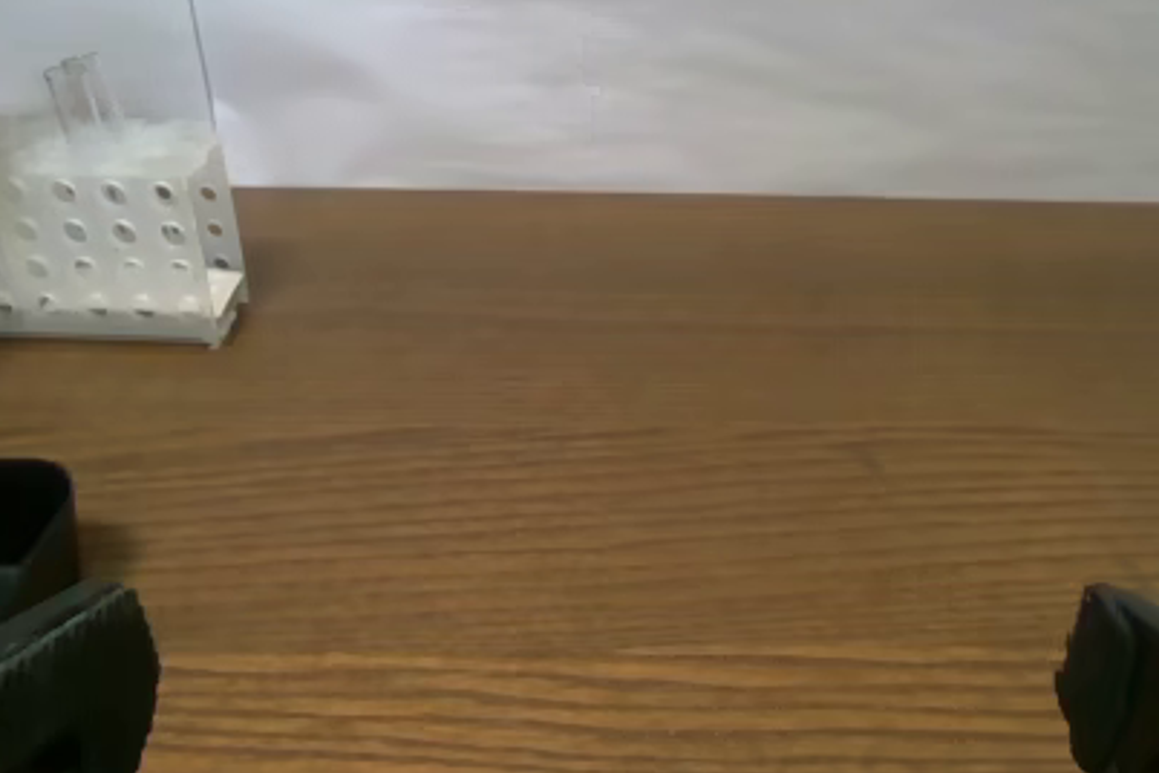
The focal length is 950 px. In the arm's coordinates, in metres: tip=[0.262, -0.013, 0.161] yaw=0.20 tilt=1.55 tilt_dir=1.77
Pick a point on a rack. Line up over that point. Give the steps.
Rack: at (15, 240)
Spot straight below the gripper: below the image
Error right in the image ≈ -0.272 m
Error up in the image ≈ 0.323 m
Image right, in the arm's axes = (cos(yaw), sin(yaw)) = (cos(0.20), sin(0.20)) = (0.980, 0.199)
Image up, in the arm's axes = (-sin(yaw), cos(yaw)) = (-0.199, 0.980)
Move = error right * image right + error up * image up = -0.272 * (0.980, 0.199) + 0.323 * (-0.199, 0.980) = (-0.331, 0.262) m
New position = tip + move = (0.262, -0.013) + (-0.331, 0.262) = (-0.069, 0.249) m
Distance to move = sqrt((-0.331)^2 + 0.262^2) = 0.422 m
Lined up already (within 0.02 m)? 0.422 >= 0.02, so no
